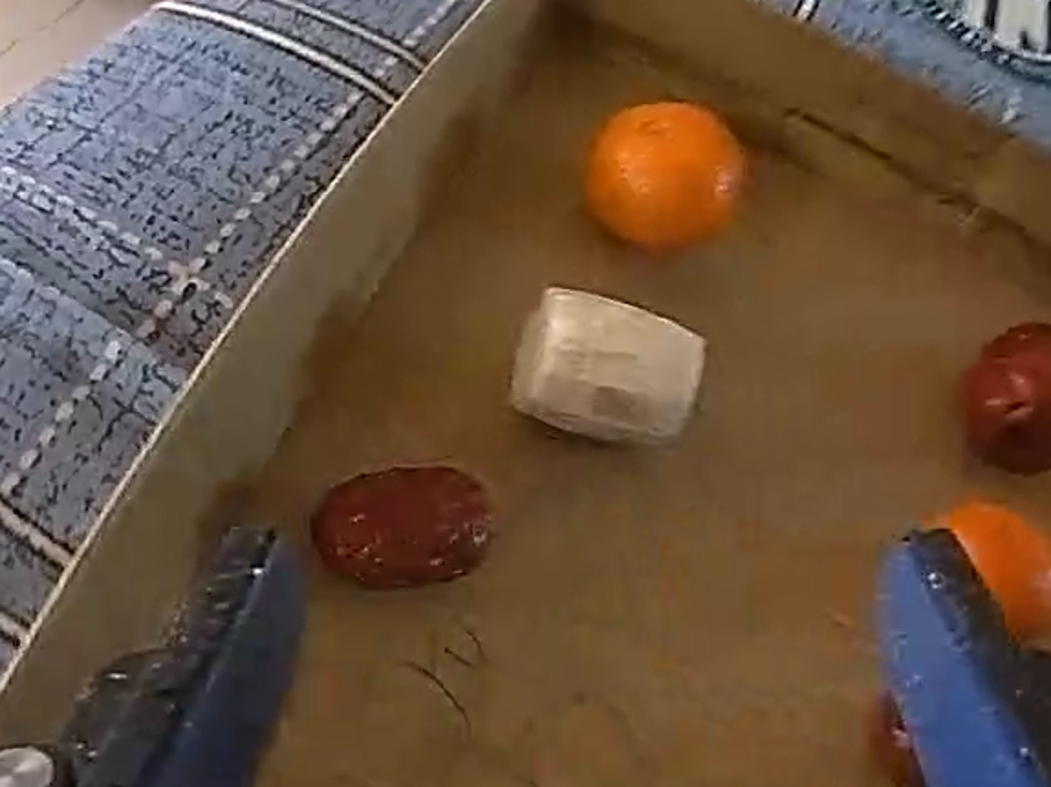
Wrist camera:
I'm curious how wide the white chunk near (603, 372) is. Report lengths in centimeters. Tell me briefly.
The estimated width of the white chunk near (603, 372) is 3.4cm.
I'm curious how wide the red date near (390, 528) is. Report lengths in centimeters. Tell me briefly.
The estimated width of the red date near (390, 528) is 2.0cm.
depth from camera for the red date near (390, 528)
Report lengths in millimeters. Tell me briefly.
The z-distance from the camera to the red date near (390, 528) is 180mm.
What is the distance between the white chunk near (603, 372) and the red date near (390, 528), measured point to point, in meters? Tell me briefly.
The Euclidean distance from the white chunk near (603, 372) to the red date near (390, 528) measures 0.049m.
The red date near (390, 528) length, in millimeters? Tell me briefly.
Tip to tip, the red date near (390, 528) measures about 31mm.
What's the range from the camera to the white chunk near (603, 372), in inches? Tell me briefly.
The camera sees the white chunk near (603, 372) at a depth of 8.0in.
